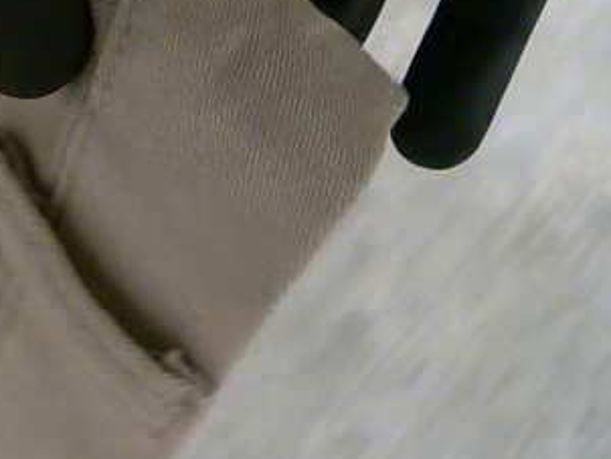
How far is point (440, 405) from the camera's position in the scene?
1.691 ft

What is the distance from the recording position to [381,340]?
0.524 m

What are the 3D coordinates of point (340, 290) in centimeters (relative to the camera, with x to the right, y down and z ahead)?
(2.1, 3.8, 53.1)

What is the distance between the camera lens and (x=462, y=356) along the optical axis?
1.713 feet

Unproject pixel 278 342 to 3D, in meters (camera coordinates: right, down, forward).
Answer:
(-0.019, 0.071, 0.523)

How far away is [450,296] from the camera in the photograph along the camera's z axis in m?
0.530

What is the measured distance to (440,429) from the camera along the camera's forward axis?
512 millimetres

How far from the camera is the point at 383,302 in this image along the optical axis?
52.9 centimetres

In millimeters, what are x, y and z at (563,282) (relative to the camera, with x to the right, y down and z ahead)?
(158, 31, 531)

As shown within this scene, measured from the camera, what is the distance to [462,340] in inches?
20.63

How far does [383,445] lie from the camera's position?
51.0 cm

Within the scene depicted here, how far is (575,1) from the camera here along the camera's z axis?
57.3 centimetres
